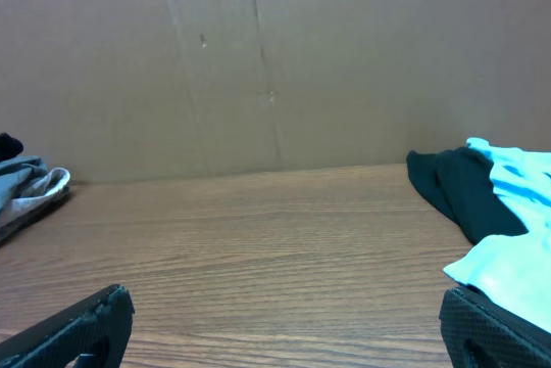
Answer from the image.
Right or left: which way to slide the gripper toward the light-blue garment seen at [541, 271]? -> right
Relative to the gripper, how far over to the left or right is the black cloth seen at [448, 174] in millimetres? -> right by 232 mm
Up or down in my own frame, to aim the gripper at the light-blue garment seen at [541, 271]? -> down
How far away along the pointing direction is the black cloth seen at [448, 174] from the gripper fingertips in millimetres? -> 367 mm
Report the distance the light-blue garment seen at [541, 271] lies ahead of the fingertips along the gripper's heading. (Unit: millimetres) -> 168 mm
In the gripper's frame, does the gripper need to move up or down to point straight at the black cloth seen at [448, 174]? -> down
